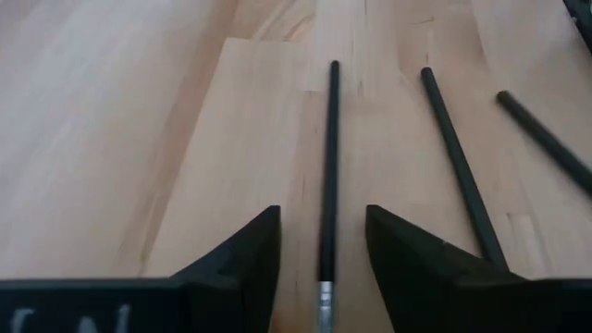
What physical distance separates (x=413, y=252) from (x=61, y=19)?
20.2 cm

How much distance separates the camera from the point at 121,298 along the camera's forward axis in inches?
1.36

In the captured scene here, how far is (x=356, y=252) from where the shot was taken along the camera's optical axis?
3.99 inches

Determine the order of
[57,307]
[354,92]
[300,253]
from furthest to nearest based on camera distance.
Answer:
[354,92]
[300,253]
[57,307]

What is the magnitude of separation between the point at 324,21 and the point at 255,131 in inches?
3.02

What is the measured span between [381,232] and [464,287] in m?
0.035

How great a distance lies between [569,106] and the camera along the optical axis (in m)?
0.131

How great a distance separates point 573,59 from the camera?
14.4cm

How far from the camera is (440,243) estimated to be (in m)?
0.074

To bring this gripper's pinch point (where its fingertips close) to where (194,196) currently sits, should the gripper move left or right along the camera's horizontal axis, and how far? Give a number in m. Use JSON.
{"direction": "left", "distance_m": 0.048}

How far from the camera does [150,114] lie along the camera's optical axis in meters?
0.128

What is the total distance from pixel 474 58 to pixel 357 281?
0.122m

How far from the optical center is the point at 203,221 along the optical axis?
0.106 m

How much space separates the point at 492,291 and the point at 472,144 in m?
0.090

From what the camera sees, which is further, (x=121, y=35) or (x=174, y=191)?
(x=121, y=35)

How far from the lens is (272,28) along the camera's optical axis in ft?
0.506

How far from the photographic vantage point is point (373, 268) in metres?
0.098

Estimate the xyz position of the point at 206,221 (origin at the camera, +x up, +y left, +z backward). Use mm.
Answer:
(-19, 33, -106)

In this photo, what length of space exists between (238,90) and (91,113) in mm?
64

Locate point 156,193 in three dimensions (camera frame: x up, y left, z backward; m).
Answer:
(-0.009, 0.053, -0.111)

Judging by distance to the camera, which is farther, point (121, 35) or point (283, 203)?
point (121, 35)

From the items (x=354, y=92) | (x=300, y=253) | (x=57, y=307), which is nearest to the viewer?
(x=57, y=307)

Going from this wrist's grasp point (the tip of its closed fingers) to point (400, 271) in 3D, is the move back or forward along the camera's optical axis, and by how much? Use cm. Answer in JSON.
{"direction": "back", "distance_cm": 3.2}

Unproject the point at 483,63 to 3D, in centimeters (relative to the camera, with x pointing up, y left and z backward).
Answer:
(5.1, -8.9, -14.3)

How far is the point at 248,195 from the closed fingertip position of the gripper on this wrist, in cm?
3.0

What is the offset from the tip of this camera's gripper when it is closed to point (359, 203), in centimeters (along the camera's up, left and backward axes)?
(0.7, -1.2, 0.0)
